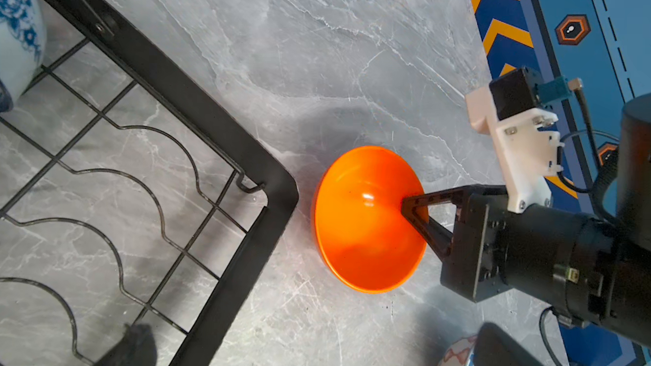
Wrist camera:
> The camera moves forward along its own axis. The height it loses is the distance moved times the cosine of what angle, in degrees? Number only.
36
